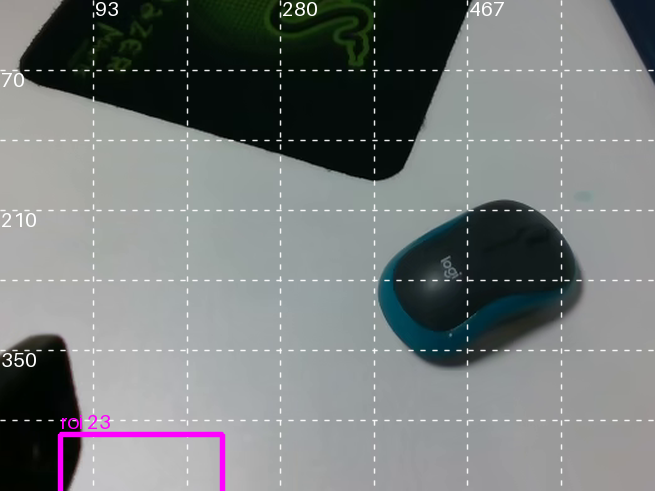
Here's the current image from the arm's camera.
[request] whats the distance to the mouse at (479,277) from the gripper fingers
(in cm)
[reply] 22
